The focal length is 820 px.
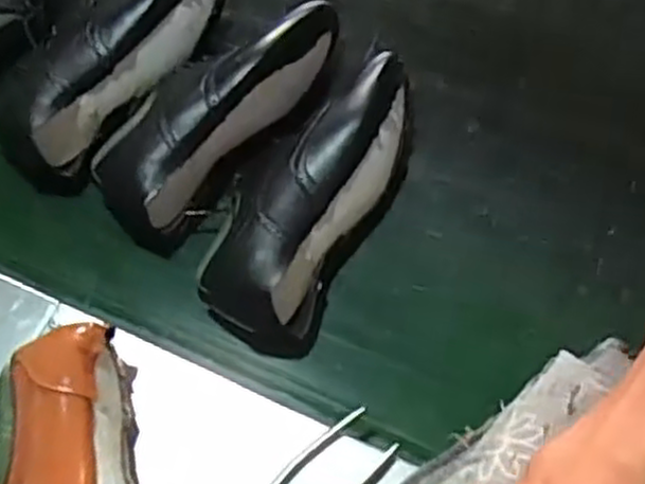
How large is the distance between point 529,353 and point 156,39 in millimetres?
415

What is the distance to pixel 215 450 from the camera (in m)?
1.136

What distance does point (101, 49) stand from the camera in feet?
2.294

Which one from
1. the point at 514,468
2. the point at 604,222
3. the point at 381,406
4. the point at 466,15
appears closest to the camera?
the point at 514,468

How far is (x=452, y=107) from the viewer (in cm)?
73.4

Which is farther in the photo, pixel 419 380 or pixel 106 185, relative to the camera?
pixel 106 185

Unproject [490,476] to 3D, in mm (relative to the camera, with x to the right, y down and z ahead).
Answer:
(102, 141, 501)

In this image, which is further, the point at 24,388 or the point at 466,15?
the point at 466,15

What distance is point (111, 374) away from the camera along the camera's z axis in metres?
0.568

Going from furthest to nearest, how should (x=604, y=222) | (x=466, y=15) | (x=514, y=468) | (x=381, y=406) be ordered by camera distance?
(x=466, y=15) → (x=604, y=222) → (x=381, y=406) → (x=514, y=468)

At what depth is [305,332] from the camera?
62.0cm

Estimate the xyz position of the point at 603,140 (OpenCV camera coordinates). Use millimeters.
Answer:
(249, -90, 721)

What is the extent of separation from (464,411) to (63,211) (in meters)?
0.375

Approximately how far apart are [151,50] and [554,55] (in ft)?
1.229

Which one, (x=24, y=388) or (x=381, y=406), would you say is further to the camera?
(x=381, y=406)

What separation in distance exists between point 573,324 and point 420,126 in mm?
215

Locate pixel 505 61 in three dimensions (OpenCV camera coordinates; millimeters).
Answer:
(172, -169, 760)

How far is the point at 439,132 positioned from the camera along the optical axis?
723 millimetres

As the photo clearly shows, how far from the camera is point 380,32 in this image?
0.758 metres

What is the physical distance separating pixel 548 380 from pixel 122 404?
29.1 cm

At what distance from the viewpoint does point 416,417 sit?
61.4cm

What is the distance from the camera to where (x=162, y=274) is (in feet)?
2.218

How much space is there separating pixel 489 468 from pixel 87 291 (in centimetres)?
35.1
